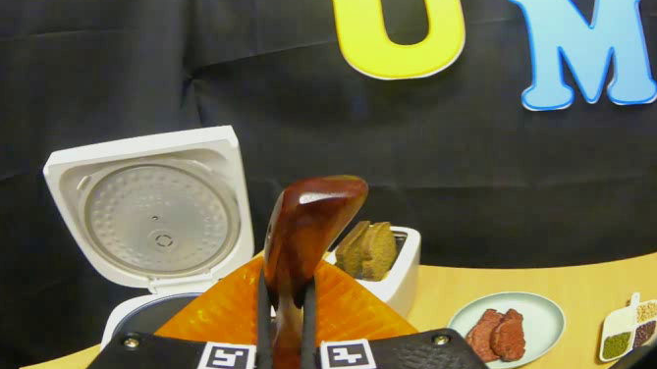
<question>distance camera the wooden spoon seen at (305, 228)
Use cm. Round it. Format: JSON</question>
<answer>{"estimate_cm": 9}</answer>
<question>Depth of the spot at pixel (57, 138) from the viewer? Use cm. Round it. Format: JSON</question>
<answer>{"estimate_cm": 69}</answer>
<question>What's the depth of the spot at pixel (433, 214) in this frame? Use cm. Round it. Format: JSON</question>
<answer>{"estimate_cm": 69}</answer>
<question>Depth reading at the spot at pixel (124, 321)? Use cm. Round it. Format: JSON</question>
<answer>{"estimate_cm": 31}</answer>
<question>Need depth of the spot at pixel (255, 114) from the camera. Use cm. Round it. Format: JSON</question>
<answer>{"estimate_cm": 79}</answer>
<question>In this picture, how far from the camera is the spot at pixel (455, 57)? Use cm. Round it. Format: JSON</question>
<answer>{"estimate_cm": 56}</answer>
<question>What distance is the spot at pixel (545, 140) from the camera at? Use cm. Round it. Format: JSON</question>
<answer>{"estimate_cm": 53}</answer>
